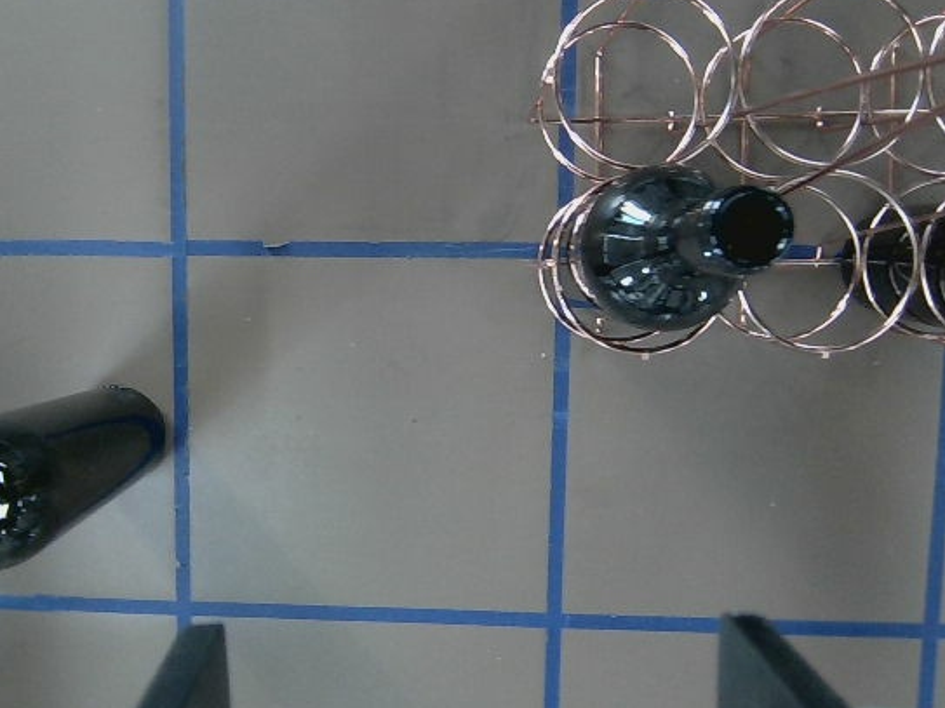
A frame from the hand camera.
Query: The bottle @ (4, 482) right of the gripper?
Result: No
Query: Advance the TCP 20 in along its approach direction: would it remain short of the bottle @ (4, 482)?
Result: No
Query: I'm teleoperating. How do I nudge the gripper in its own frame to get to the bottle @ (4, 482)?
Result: Left 7.6 in; down 1.0 in; forward 7.9 in
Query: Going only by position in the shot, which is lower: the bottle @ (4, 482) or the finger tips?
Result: The finger tips
